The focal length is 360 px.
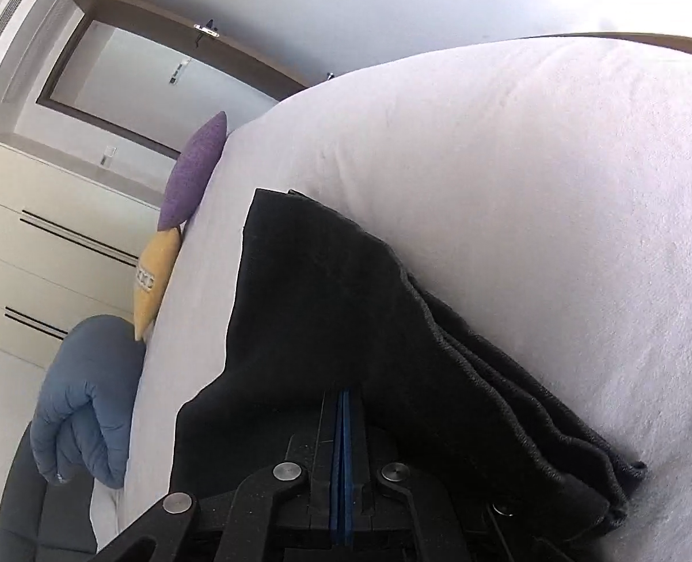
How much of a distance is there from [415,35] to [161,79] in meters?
2.402

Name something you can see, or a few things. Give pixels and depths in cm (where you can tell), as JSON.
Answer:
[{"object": "cream dresser", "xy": [42, 239]}, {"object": "dark chair", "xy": [30, 502]}, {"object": "rolled blue duvet", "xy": [87, 399], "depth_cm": 81.1}, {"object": "purple pillow", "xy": [194, 169]}, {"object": "pants", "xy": [312, 314]}, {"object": "bed", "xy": [589, 227]}]

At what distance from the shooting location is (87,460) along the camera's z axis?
833 mm

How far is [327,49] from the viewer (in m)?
1.529

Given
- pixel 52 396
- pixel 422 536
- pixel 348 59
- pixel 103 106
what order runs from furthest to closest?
pixel 103 106 > pixel 348 59 > pixel 52 396 > pixel 422 536

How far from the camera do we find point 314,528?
0.061m

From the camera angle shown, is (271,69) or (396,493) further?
(271,69)

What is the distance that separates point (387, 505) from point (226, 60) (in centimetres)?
244.3

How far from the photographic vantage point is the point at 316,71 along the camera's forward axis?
1829 millimetres

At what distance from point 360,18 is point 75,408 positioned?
69.04 inches

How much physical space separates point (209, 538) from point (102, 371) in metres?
1.143

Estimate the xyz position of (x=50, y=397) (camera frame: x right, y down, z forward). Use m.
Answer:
(-0.919, 0.323, 0.768)

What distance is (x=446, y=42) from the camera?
44.48 inches

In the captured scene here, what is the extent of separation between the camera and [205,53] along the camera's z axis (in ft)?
5.974

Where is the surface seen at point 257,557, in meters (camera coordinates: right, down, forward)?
(-0.017, 0.050, 0.049)

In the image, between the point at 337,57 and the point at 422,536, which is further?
the point at 337,57

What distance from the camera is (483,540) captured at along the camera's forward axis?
0.058m

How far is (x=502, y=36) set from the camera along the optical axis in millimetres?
928
